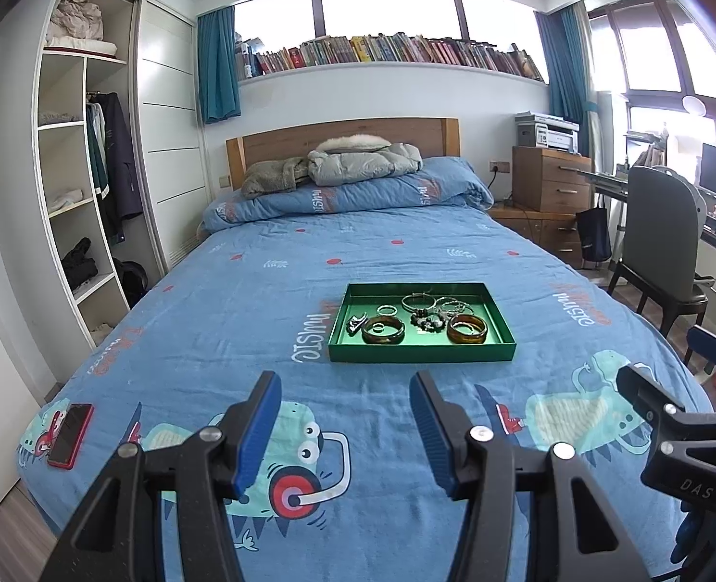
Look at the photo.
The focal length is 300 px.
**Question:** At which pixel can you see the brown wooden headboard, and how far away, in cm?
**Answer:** (273, 141), 173.8cm

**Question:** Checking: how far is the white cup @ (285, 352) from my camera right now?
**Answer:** white cup not found

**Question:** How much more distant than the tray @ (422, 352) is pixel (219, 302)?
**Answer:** 25.3cm

